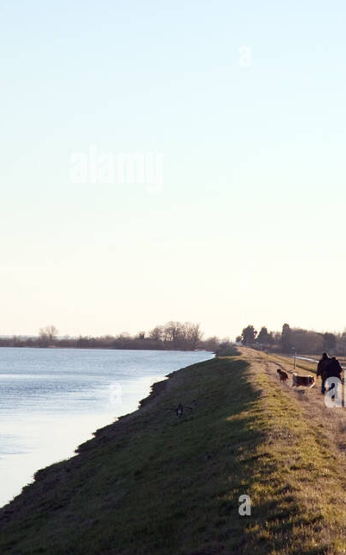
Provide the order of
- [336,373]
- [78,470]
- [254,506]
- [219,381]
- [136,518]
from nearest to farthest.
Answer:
1. [254,506]
2. [136,518]
3. [78,470]
4. [336,373]
5. [219,381]

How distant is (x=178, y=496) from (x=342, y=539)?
31.4 ft

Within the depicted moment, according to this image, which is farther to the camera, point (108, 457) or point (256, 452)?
point (108, 457)

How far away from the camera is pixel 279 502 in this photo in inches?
810

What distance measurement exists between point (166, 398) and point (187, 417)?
26.2m

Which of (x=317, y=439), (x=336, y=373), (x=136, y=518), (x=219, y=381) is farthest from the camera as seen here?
(x=219, y=381)

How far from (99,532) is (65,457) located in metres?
22.5

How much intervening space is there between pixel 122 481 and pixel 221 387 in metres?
31.8

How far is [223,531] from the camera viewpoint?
64.4 feet

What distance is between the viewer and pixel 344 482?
927 inches

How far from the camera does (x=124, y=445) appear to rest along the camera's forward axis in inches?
1774

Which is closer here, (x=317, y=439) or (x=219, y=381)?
(x=317, y=439)

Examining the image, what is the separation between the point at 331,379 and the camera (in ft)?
168

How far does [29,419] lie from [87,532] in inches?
1706

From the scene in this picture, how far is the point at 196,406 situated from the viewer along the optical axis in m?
56.1

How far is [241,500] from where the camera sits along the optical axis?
841 inches

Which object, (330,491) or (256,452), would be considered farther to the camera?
(256,452)

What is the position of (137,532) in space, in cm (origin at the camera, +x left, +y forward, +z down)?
(95, 2287, 660)

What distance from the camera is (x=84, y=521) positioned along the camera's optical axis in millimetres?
27014

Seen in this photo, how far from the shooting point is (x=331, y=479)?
23450 millimetres

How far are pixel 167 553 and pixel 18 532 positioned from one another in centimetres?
968

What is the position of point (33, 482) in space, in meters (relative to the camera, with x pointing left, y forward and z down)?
(6.27, 38.85, 9.18)

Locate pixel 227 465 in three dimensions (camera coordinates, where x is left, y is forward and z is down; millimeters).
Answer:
(-1660, 27490, 5858)
